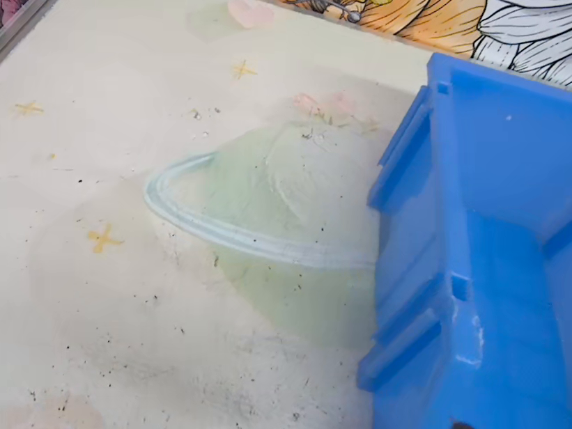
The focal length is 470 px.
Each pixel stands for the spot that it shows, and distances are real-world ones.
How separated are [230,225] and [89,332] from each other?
0.12 metres

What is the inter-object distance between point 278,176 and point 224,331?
134 millimetres

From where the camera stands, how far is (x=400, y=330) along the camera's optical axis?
0.864 ft

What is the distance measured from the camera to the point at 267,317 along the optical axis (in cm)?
31.2

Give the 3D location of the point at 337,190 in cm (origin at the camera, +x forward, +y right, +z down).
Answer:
(38.9, 3.8, -1.9)

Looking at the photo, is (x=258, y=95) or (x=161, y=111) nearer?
(x=161, y=111)

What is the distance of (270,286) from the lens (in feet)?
1.06

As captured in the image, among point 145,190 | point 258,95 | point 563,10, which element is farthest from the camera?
point 563,10

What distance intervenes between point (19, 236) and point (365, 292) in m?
0.24

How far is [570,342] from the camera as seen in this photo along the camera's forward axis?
0.35 meters

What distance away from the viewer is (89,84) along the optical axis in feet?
1.28

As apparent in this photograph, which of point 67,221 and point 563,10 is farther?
point 563,10

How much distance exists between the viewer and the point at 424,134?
0.32m

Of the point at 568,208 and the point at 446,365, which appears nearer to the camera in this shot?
the point at 446,365

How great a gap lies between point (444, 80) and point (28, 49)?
13.78 inches

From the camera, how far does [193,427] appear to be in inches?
10.35

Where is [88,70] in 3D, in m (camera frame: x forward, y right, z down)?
(0.399, -0.181, -0.122)

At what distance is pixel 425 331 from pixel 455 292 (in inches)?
0.88

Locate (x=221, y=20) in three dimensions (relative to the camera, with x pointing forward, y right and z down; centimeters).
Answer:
(48.9, -7.2, -19.5)

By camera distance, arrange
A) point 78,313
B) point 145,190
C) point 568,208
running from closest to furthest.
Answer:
point 78,313
point 145,190
point 568,208

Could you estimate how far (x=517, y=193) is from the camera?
0.39m

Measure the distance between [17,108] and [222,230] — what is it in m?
0.20

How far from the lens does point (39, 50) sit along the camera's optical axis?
39.8 centimetres
